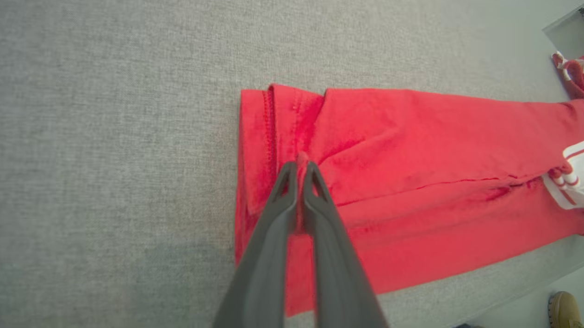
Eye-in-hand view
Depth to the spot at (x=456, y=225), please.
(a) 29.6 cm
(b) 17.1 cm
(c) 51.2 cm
b
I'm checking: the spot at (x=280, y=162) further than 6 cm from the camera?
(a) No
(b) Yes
b
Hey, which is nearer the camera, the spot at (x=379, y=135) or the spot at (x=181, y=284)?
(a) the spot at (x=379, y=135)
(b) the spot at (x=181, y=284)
b
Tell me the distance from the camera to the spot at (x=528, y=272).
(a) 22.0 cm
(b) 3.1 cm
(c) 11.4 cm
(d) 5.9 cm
a
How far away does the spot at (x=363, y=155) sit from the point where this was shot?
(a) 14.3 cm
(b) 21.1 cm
a
